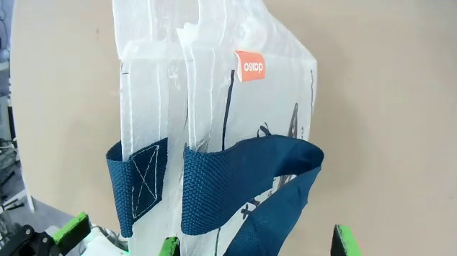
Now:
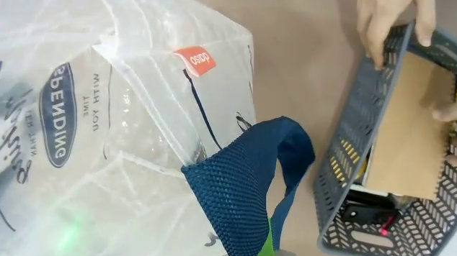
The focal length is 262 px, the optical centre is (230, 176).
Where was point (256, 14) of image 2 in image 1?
[329, 54]
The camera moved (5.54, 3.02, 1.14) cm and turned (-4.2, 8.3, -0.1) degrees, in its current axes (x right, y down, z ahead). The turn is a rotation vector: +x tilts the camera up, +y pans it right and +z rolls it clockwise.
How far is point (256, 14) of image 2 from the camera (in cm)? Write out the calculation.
Match in image 1: (329, 54)
Lens distortion: too large to triangulate
Depth by eye ≈ 30.3 cm
